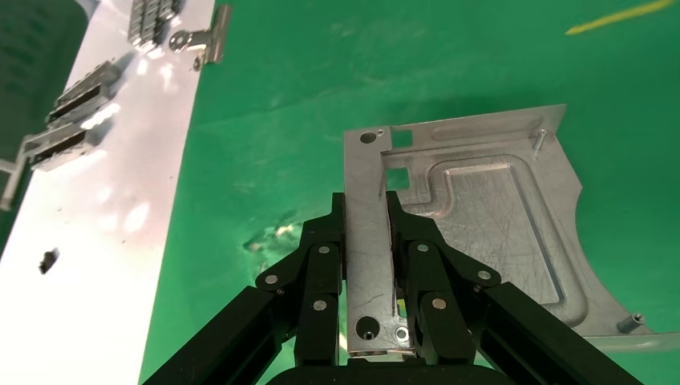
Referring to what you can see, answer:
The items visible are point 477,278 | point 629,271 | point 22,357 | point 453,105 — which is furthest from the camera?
point 22,357

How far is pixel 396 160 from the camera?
0.20 meters

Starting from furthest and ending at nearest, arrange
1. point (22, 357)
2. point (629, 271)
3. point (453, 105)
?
point (22, 357), point (453, 105), point (629, 271)

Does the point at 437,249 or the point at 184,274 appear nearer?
the point at 437,249

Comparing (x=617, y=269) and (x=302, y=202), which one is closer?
(x=617, y=269)

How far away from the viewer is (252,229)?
0.24m

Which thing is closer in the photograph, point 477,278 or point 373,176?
point 477,278

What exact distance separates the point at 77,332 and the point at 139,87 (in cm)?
37.8

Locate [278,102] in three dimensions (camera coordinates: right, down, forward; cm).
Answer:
(-5.0, -7.5, 27.8)

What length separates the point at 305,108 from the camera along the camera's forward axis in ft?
0.87

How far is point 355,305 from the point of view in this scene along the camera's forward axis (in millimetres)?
129

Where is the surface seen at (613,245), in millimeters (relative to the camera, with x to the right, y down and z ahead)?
(132, 24, 167)

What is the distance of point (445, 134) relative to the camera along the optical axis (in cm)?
19.7

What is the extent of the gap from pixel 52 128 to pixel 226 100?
19.65 inches

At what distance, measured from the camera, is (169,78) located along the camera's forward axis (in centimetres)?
54.8

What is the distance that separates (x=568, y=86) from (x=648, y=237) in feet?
0.30

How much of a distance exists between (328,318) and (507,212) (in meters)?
0.13

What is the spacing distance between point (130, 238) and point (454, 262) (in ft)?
1.51

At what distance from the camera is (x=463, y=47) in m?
0.24

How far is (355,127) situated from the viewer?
243 mm

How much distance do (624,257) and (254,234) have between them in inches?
8.24

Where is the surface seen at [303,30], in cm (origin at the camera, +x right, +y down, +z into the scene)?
(-3.2, -14.3, 29.9)

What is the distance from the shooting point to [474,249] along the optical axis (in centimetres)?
17.4
